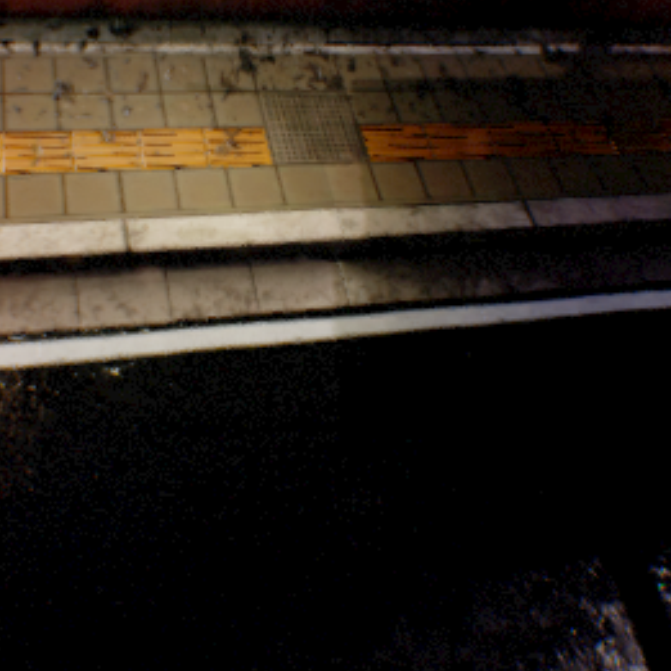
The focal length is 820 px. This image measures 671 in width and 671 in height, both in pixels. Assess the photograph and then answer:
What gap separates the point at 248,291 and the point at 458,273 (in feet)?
4.80

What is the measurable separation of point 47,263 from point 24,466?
1170 mm

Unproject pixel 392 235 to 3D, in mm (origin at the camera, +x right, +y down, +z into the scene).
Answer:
(343, -690, 5379)

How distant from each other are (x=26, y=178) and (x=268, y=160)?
157 cm

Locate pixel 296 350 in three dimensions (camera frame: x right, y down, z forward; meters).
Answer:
(-0.26, 0.05, 5.04)

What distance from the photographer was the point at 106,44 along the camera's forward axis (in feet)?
17.9

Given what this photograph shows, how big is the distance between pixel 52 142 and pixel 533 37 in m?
4.04

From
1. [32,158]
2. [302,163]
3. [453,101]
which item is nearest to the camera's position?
[32,158]

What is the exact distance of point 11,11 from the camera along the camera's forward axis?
5.24 m

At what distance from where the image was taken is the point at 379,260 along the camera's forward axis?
18.0ft

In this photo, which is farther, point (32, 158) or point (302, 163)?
point (302, 163)

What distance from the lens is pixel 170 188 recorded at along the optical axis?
506 centimetres

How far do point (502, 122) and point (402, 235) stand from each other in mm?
1449

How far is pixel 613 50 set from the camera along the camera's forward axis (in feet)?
22.7

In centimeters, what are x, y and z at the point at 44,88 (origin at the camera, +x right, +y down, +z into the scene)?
(-196, -167, 515)

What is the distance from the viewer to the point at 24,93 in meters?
5.08

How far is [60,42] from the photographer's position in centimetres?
535

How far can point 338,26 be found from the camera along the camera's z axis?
6.13 meters

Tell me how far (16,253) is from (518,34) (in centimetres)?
442

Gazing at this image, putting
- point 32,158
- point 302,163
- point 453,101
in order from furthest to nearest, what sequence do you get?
point 453,101
point 302,163
point 32,158

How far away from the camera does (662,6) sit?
6.95 m

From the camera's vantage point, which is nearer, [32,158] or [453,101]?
[32,158]
